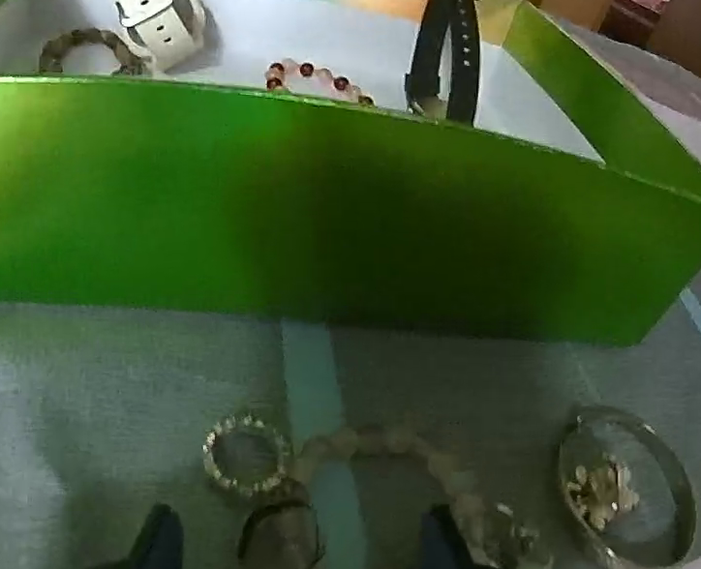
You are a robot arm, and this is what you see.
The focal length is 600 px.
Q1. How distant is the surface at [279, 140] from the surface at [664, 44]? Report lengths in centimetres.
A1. About 354.2cm apart.

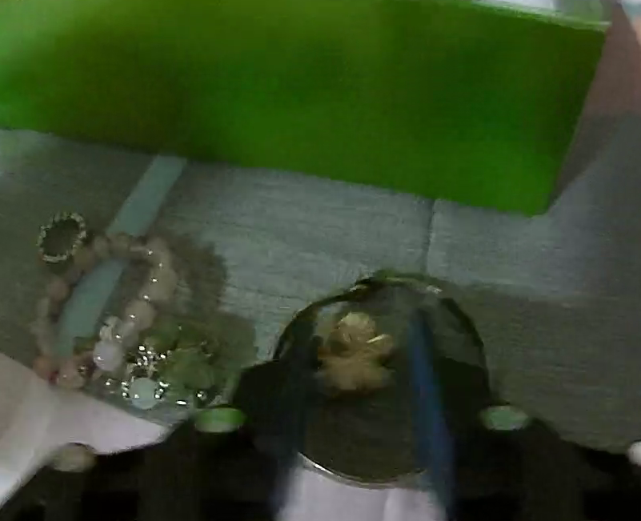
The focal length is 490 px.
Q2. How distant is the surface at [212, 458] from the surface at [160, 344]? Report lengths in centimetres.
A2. About 6.8cm apart.

